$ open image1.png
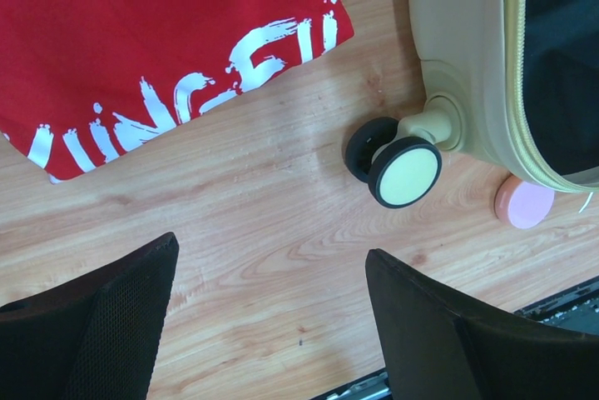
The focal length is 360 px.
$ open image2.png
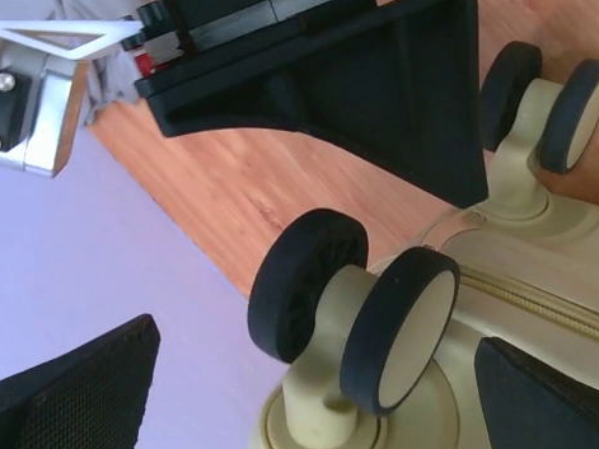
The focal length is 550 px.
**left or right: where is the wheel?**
Right

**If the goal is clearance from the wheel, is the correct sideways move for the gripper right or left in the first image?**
Left

